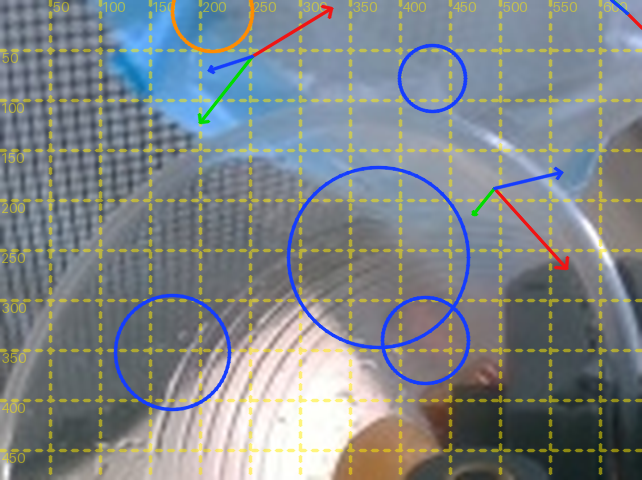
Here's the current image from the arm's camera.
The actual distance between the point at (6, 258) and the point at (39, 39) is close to 6.5cm.
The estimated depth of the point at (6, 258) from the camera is 24.7cm.
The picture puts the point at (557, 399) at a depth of 7.8cm.
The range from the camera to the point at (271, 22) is 18.1cm.
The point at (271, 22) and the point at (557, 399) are 12.1cm apart.
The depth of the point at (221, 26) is 18.2cm.
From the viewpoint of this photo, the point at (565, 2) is 17.2cm away.
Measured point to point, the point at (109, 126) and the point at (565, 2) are 10.6cm apart.
